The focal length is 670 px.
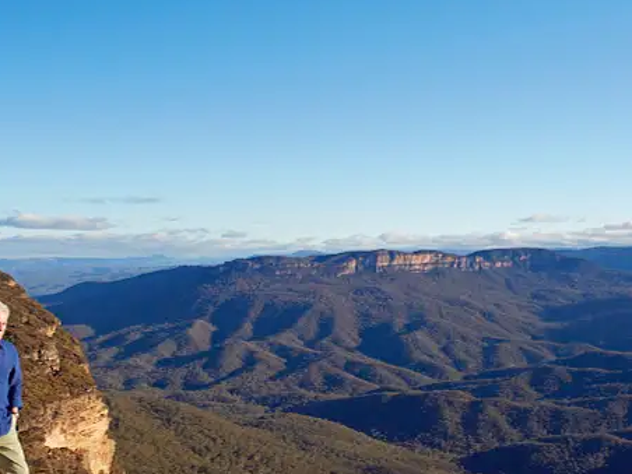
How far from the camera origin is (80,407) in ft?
99.3

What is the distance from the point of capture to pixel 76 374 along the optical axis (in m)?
33.4

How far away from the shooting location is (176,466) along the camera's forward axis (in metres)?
64.5

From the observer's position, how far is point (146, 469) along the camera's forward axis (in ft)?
193

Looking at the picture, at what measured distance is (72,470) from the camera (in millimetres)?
28018

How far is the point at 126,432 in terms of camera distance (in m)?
70.8

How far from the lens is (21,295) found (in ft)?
144
